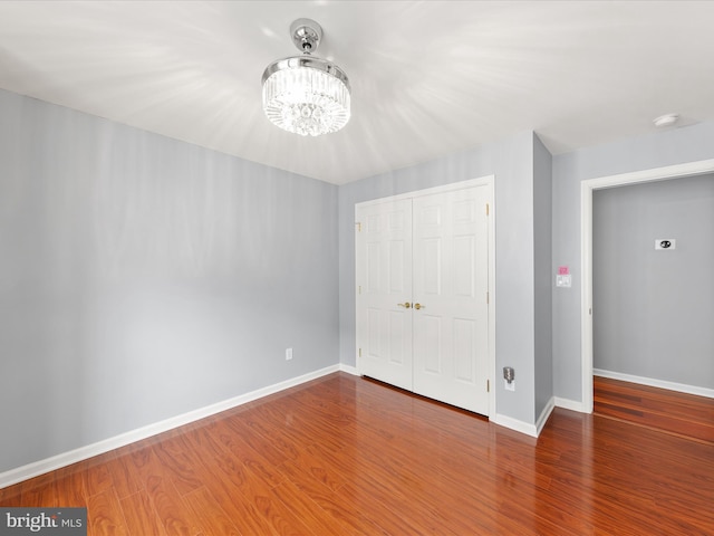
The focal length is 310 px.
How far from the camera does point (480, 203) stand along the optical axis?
282 cm

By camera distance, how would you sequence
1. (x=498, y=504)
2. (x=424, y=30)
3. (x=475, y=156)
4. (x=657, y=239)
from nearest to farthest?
(x=424, y=30), (x=498, y=504), (x=475, y=156), (x=657, y=239)

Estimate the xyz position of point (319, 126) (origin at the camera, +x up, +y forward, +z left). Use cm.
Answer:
(70, 153, 19)

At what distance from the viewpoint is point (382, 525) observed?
1.65 metres

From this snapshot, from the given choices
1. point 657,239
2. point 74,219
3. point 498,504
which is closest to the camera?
point 498,504

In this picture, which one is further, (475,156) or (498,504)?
(475,156)

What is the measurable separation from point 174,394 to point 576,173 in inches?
164

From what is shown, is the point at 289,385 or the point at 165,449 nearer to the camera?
the point at 165,449

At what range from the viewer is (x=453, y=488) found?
75.1 inches

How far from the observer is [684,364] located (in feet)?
10.8

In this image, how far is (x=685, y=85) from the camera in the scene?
186 cm

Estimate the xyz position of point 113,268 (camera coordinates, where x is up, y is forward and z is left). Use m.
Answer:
(0.00, 2.35, 1.86)

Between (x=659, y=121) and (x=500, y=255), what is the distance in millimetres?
1453

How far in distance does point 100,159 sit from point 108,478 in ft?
7.36

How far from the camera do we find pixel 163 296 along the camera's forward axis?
259 cm

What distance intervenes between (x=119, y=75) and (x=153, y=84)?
6.5 inches

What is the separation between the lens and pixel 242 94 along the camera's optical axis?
1984 millimetres

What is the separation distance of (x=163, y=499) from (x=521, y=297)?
288 centimetres

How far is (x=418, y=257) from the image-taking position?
10.7 feet

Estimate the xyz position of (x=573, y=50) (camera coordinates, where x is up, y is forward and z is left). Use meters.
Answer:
(1.11, 1.57, -1.11)

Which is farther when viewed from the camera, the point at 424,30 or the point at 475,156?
the point at 475,156

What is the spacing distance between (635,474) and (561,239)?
6.24ft

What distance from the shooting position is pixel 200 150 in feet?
9.30
